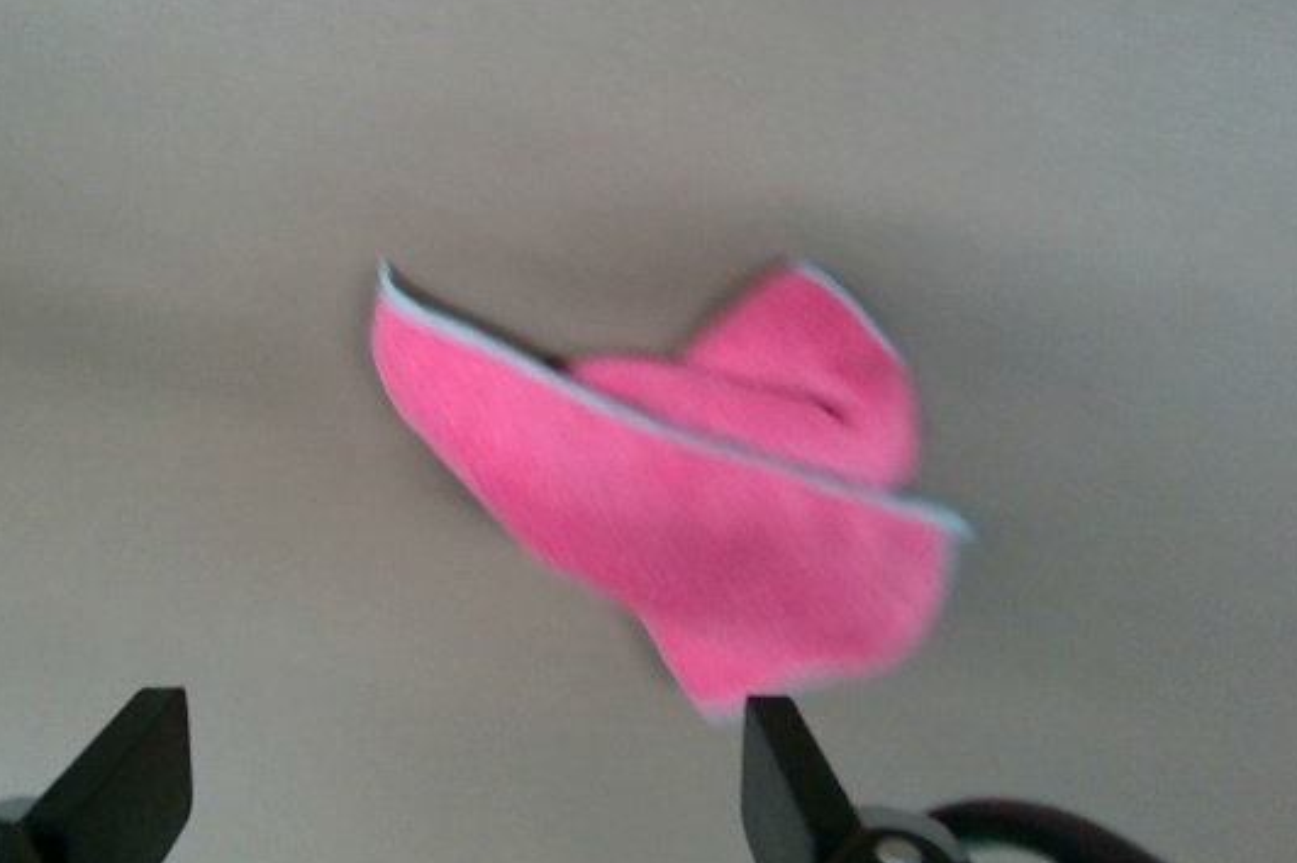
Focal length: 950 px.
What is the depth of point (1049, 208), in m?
0.297
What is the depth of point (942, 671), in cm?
35.0
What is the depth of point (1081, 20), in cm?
28.0
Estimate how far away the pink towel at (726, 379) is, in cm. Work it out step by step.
True size ≈ 13.4 cm
Edge pixels: (544, 562), (828, 278)
Size in pixels = √((828 − 544)² + (562 − 278)²) = 402 px
Depth = focal length × true size / size in pixels = 950 × 13.4 / 402 = 31.7 cm
